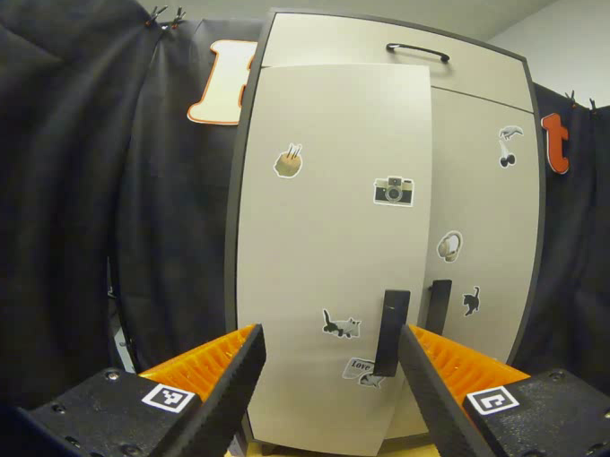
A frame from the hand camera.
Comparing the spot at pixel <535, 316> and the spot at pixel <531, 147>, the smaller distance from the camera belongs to the spot at pixel <531, 147>.
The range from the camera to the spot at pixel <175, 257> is 725 mm.
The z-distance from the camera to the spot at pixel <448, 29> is 1462 mm.
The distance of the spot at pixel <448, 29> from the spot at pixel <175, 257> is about 2408 mm.
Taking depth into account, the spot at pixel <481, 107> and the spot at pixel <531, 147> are 127 mm apart.
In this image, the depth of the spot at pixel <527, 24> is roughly 982 mm.
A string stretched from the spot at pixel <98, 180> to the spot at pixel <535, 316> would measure 1355 mm.
